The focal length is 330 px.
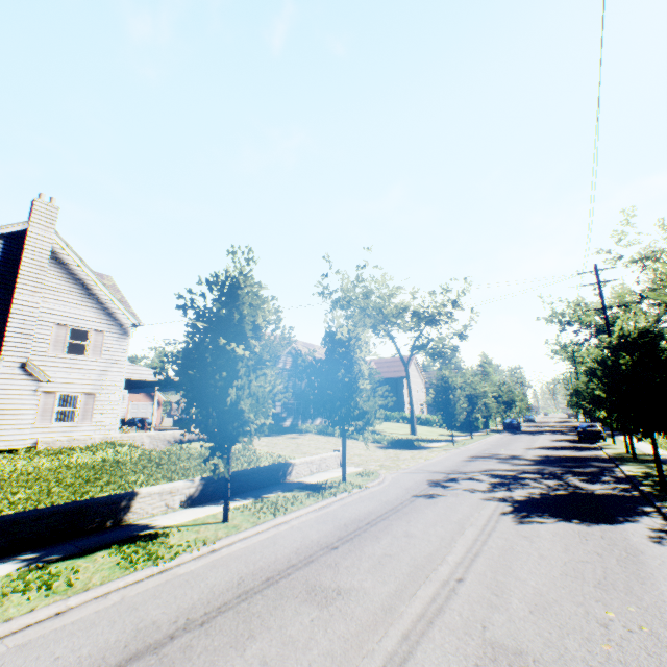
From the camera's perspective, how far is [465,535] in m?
8.05

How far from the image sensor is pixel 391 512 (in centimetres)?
998

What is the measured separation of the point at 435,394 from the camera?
92.8 ft

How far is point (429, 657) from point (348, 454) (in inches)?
706

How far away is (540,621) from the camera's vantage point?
4.74 meters

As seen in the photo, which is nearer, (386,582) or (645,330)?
(386,582)

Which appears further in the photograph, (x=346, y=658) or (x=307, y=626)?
(x=307, y=626)

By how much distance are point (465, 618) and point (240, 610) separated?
3.36 m

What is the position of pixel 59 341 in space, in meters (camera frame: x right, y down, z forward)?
(-14.28, 0.41, 17.41)

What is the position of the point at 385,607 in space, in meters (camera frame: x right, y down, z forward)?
(0.80, 4.23, 5.15)

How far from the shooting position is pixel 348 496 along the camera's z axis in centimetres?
1193

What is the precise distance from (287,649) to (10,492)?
1264cm

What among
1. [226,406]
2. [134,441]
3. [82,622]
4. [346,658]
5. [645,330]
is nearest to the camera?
[346,658]

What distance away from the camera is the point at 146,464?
16812 millimetres

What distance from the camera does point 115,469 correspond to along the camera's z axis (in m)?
15.2

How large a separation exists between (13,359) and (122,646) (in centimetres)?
1658

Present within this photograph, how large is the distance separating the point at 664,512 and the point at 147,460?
20859 millimetres

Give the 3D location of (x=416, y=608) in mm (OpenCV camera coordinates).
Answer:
(1270, 4210, 5113)

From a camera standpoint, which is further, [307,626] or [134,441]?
[134,441]

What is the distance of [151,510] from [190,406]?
10.2 ft

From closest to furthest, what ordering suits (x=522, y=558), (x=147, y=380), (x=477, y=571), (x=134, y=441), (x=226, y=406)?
(x=477, y=571)
(x=522, y=558)
(x=226, y=406)
(x=134, y=441)
(x=147, y=380)

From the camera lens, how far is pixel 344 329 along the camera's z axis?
1384 centimetres

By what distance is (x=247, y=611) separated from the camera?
5.09 meters
